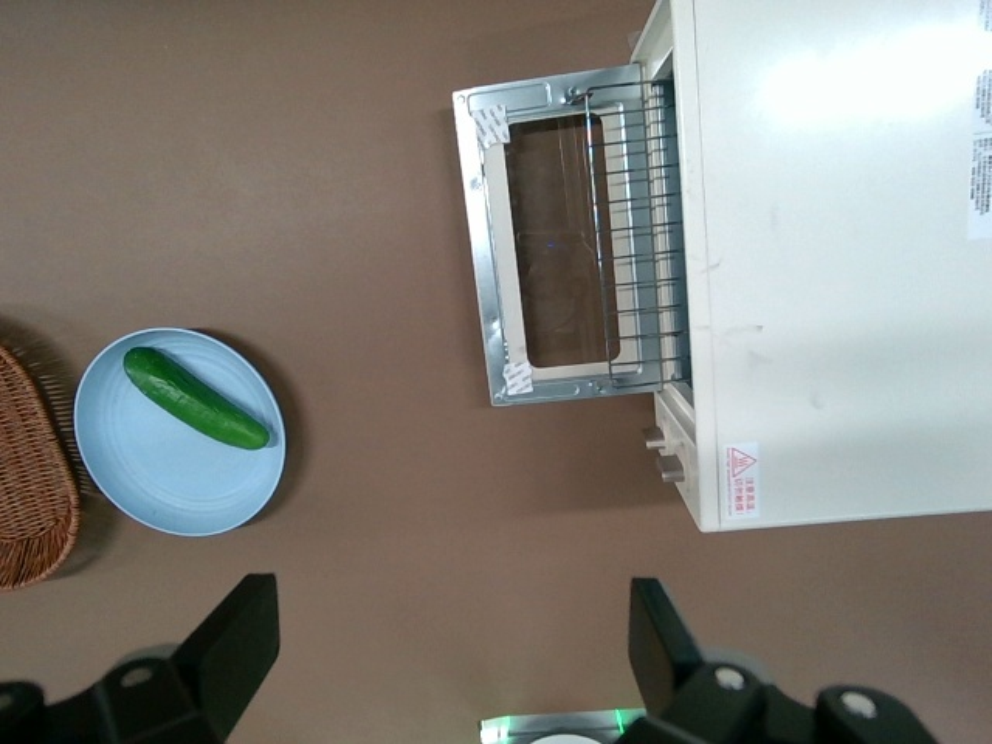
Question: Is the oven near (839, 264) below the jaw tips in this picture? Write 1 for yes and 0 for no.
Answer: 0

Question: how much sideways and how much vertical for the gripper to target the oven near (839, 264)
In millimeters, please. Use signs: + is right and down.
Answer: 217, -93

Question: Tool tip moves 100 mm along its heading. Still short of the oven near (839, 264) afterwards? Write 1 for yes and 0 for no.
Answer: 1

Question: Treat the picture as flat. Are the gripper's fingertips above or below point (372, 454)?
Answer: below

